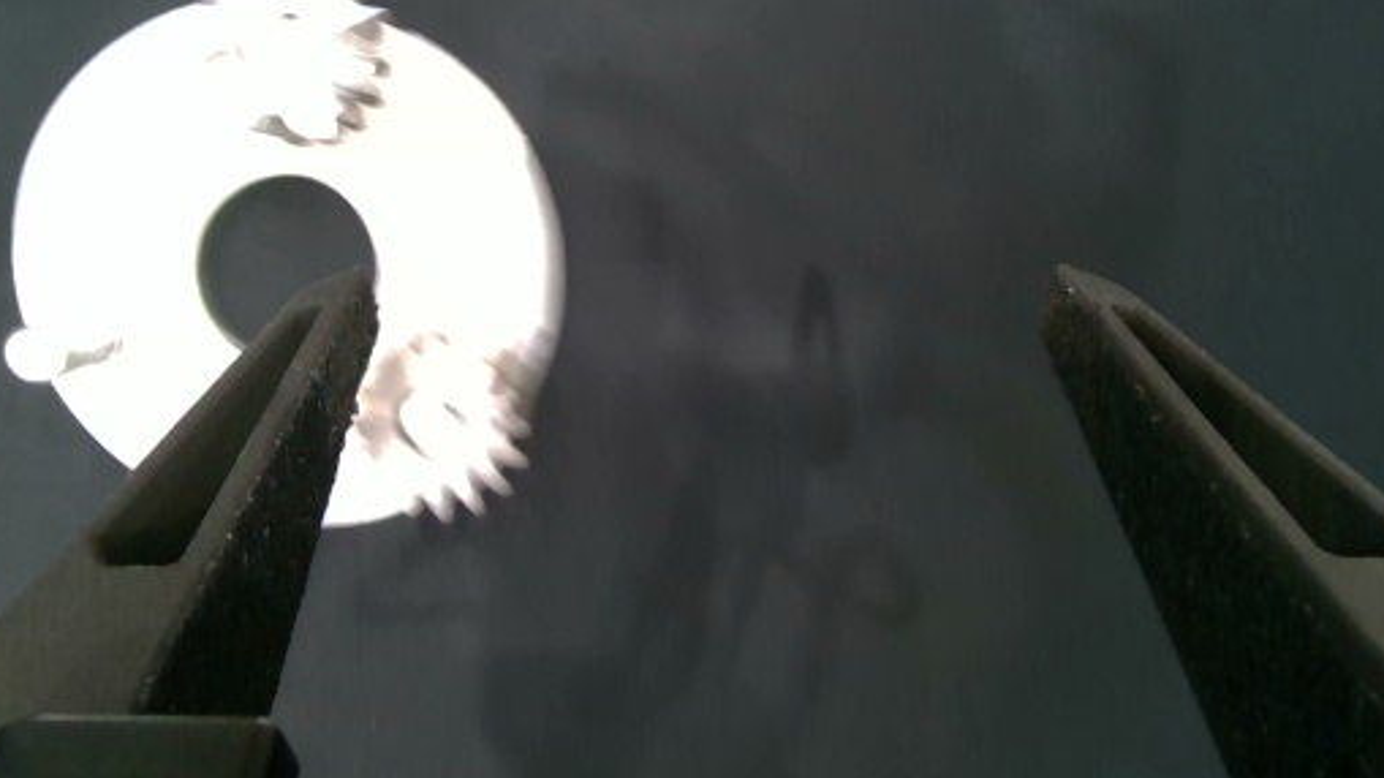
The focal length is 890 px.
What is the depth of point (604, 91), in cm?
23.5
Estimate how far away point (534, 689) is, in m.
0.257
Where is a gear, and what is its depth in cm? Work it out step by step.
Pixel: (303, 25)
Edges: (240, 61), (374, 8)
Span in pixels = √((374 − 240)² + (61 − 8)²) = 144 px
Actual span ≈ 3.4 cm
Distance = focal length × actual span / span in pixels = 890 × 3.4 / 144 = 21.0 cm
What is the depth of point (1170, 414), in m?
0.094
